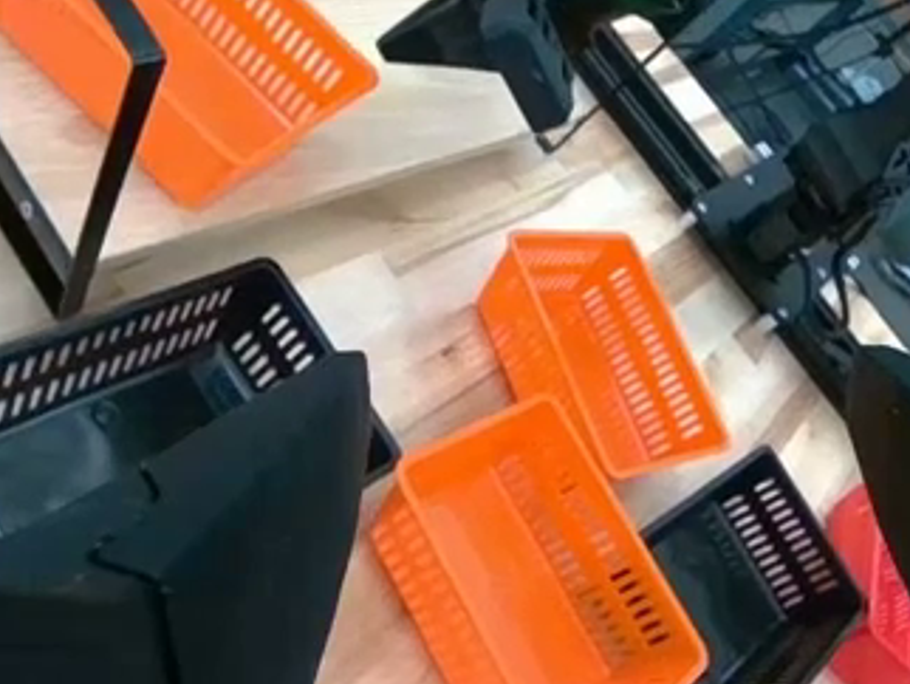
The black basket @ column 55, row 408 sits 0.330 m from the gripper's fingertips.
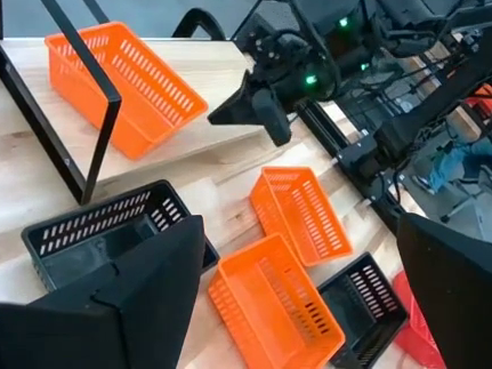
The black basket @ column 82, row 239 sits 0.330 m from the gripper's fingertips.
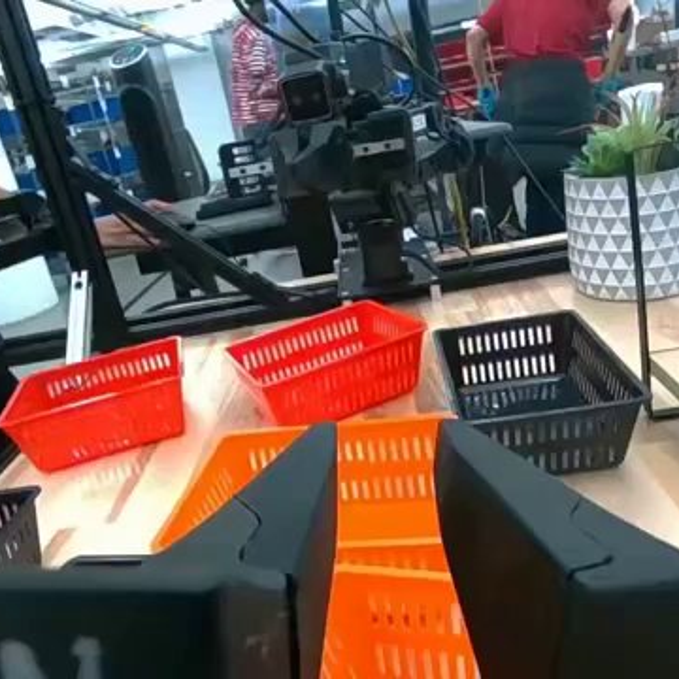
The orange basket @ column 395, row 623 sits 0.182 m from the gripper's fingertips.
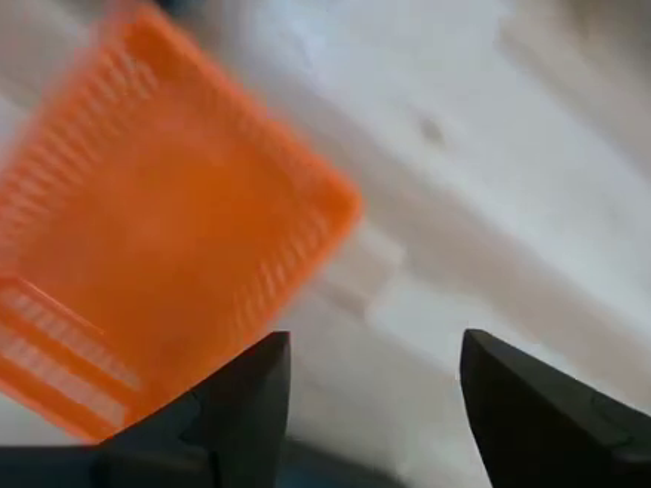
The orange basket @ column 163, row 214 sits 0.162 m from the gripper's fingertips.
